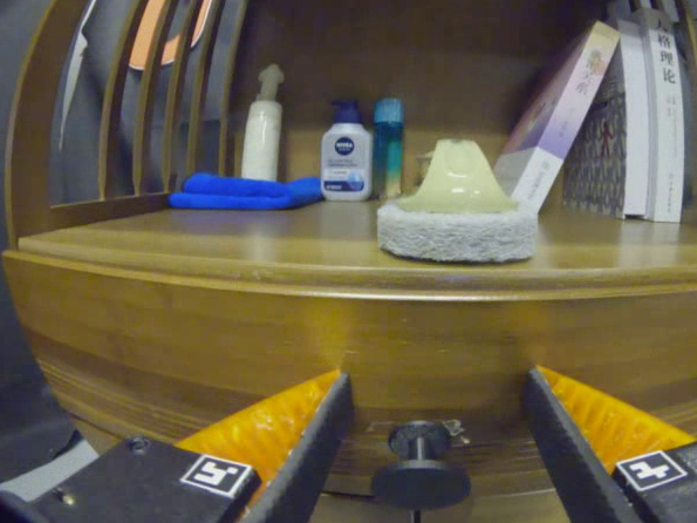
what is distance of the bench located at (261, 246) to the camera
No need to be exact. approximately 18 cm
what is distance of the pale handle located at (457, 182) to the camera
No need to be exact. approximately 15 cm
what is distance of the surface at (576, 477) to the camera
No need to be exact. approximately 7 cm
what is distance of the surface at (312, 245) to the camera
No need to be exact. approximately 18 cm
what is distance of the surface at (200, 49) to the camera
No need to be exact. approximately 35 cm
